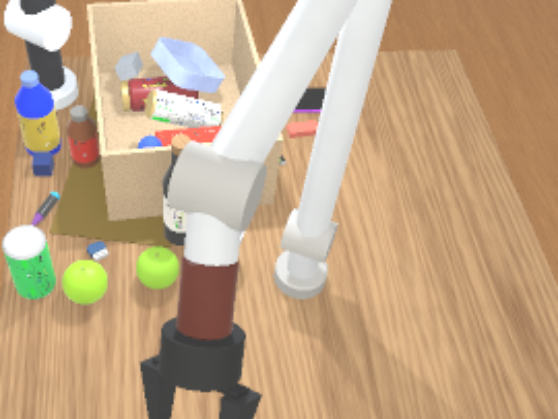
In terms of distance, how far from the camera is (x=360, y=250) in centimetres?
132.7

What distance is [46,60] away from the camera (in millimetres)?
1392

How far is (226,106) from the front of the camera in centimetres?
151.6

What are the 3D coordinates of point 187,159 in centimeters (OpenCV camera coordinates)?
(-8.4, -4.5, 67.1)

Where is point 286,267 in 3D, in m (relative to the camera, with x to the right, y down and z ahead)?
(0.010, 0.097, 1.244)

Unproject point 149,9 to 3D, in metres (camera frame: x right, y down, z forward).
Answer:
(-0.254, -0.392, 1.445)

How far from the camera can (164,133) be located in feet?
4.24

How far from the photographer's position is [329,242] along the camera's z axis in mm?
1143

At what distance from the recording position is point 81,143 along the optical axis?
1.32m

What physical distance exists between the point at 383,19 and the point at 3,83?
1929mm

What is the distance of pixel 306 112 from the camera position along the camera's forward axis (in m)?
1.53

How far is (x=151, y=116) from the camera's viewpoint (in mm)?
1296

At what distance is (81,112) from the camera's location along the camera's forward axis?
1298mm
